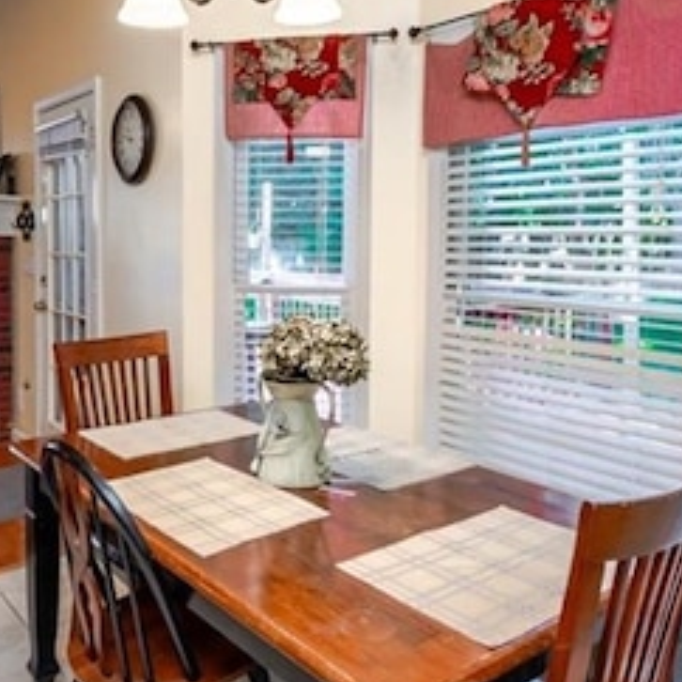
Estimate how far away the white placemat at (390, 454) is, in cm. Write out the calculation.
Opposite edges: (324, 442), (473, 465)
Actual size ≈ 38.0 cm
Size in pixels = √((473 - 324)² + (465 - 442)²) = 151 px
Focal length ≈ 740 px
Distance = focal length × actual size / size in pixels = 740 × 38.0 / 151 = 186.2 cm
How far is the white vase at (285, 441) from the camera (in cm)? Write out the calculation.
Opposite edges: (289, 381), (289, 490)
Actual size ≈ 25.2 cm
Size in pixels = 490 - 381 = 109 px
Distance = focal length × actual size / size in pixels = 740 × 25.2 / 109 = 171.1 cm
